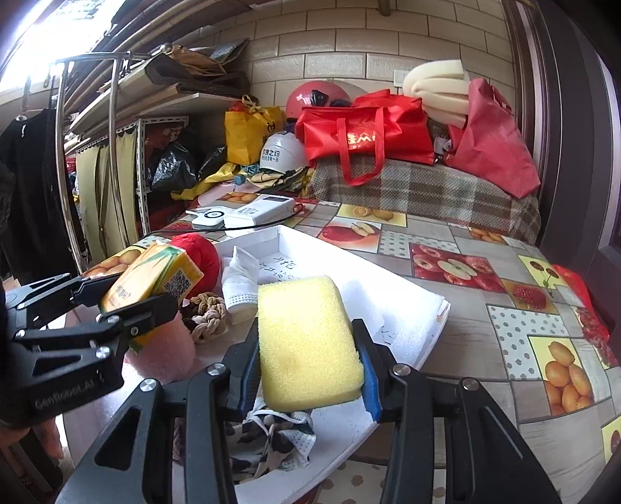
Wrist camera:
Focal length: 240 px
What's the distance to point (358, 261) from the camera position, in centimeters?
24.6
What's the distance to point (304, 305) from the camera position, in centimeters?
10.6
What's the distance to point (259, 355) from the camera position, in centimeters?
9.3
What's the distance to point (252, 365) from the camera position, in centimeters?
8.4
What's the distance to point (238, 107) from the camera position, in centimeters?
73.6
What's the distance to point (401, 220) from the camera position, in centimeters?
50.2
